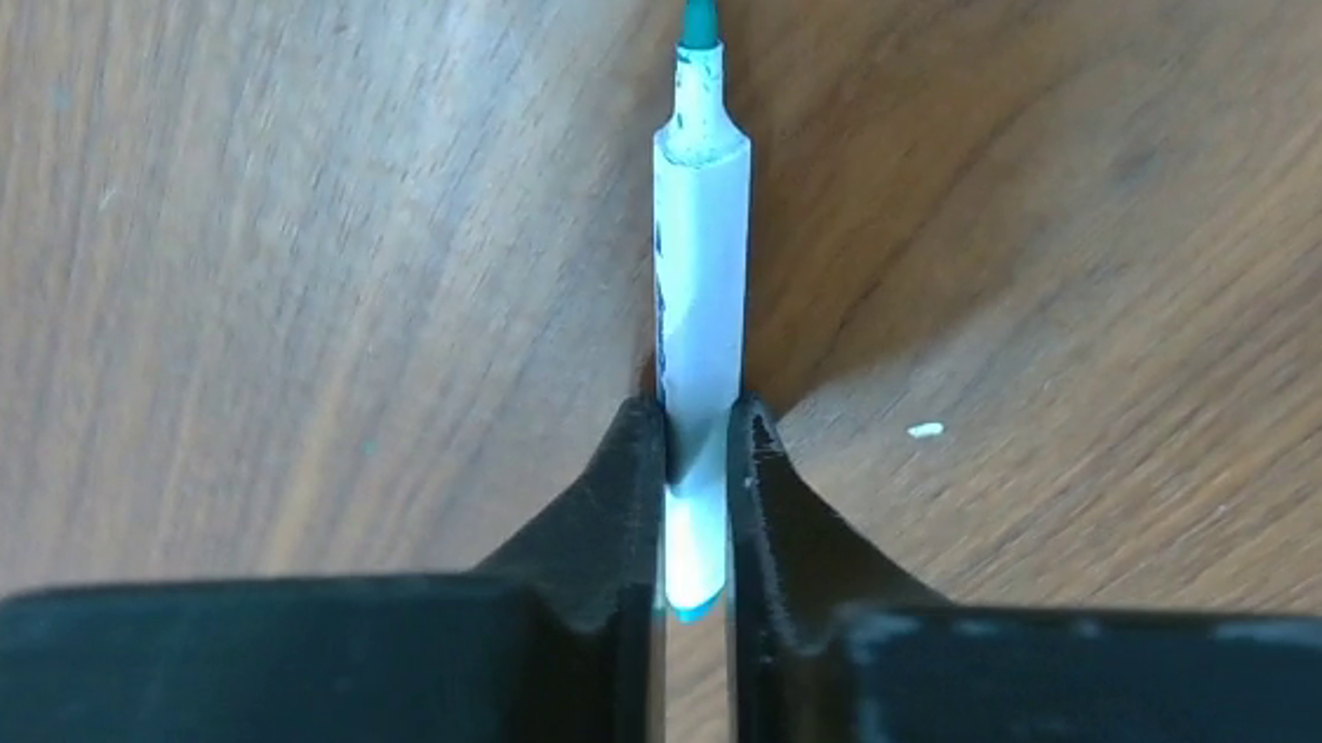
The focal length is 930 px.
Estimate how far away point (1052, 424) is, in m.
0.144
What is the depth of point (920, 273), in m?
0.131
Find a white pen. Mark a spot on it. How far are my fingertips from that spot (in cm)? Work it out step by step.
Where the fingertips would meet: at (699, 422), depth ~ 14.9 cm
White pen: at (702, 156), depth ~ 11.6 cm
Ahead = object depth - fingertip depth = 11.6 - 14.9 = -3.3 cm
Right of the fingertips ~ 0.1 cm
Down from the fingertips ~ -3.7 cm
Total distance = sqrt(ahead**2 + right**2 + down**2) = sqrt((-3.3)**2 + 0.1**2 + (-3.7)**2) = 5.0 cm
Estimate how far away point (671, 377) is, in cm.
13.6
